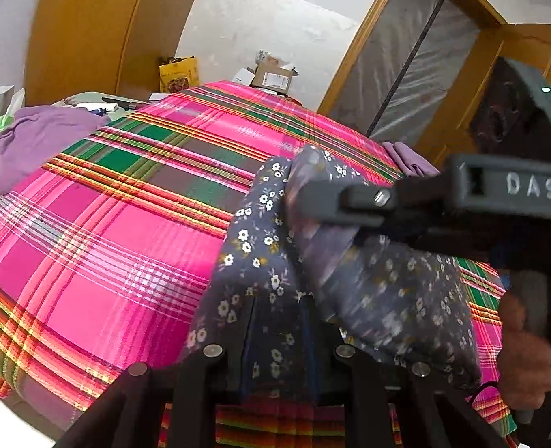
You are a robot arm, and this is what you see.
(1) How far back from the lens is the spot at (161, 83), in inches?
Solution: 45.1
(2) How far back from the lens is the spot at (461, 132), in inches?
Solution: 43.1
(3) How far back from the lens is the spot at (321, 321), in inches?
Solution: 3.7
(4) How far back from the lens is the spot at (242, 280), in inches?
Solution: 5.2
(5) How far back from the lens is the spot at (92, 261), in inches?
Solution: 4.8
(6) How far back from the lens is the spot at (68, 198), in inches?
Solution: 5.7
